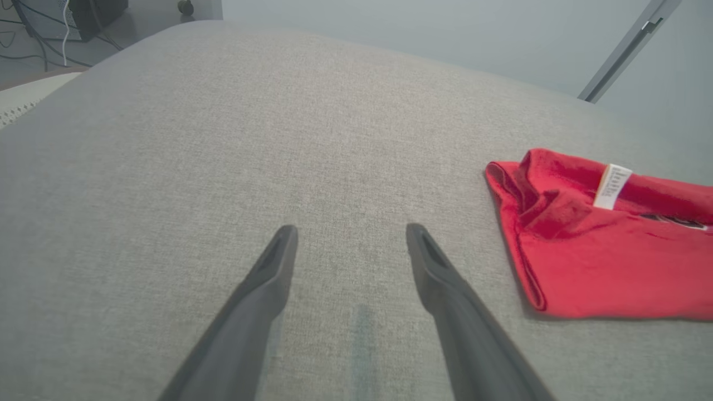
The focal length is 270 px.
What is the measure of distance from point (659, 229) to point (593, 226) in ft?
0.21

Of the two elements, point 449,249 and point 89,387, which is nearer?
point 89,387

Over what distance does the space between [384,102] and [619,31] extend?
71.7 centimetres

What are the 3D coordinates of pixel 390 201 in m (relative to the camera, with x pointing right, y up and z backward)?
(0.025, -0.005, -0.185)

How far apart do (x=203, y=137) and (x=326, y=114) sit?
97 millimetres

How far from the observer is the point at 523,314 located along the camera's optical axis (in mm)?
157

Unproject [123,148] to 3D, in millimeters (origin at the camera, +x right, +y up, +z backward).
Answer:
(-155, 32, -181)

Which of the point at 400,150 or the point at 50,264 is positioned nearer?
the point at 50,264

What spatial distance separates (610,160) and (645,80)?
26.63 inches

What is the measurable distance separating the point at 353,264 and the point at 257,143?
0.373ft

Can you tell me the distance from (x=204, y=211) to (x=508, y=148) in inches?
9.93

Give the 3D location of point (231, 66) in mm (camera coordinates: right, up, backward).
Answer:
(-123, 129, -272)

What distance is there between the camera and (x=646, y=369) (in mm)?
154

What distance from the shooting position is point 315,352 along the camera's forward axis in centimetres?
13.1

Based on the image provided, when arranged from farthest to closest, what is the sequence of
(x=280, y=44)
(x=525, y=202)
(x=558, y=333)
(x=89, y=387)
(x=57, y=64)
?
(x=57, y=64)
(x=280, y=44)
(x=525, y=202)
(x=558, y=333)
(x=89, y=387)

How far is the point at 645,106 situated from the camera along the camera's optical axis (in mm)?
710

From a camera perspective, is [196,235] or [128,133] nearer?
[196,235]

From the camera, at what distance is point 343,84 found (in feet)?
0.91

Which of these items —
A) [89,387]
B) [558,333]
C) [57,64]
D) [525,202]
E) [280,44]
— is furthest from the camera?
[57,64]

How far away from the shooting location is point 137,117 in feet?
0.66

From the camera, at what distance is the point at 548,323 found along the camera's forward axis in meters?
0.16

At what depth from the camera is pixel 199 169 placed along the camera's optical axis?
178mm

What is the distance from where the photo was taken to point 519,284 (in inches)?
6.55
